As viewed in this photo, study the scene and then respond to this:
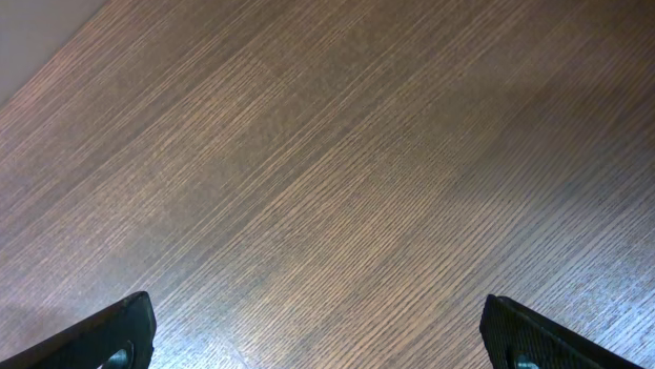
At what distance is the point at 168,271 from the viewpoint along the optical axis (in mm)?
262

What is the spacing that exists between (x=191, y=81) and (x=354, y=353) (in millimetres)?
250

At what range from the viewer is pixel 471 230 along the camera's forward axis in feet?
0.799

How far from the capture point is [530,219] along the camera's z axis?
24.1cm

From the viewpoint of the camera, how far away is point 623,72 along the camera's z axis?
250 millimetres

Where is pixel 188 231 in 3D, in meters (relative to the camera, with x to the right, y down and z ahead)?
(-0.109, 0.037, 0.266)

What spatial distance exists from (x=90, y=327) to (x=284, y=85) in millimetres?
235

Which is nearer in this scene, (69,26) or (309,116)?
(309,116)

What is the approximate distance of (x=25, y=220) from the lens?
0.927ft

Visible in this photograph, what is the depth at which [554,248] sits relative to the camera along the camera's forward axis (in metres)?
0.236

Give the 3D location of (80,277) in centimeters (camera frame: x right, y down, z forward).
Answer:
(-19.8, 7.4, 26.9)

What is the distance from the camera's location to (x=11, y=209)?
0.286 m

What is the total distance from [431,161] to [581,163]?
10.5 cm

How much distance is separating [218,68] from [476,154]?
219 millimetres

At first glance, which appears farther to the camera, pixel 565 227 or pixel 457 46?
pixel 457 46

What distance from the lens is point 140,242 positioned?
0.881ft

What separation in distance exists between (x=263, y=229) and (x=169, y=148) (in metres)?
0.105

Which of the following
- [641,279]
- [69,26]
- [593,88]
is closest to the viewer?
[641,279]

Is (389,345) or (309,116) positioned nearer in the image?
(389,345)

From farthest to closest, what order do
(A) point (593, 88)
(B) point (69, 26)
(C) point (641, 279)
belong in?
1. (B) point (69, 26)
2. (A) point (593, 88)
3. (C) point (641, 279)

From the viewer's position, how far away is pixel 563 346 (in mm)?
66

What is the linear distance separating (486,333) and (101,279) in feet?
0.933

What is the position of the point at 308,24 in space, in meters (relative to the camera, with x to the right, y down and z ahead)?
(-0.016, -0.133, 0.284)
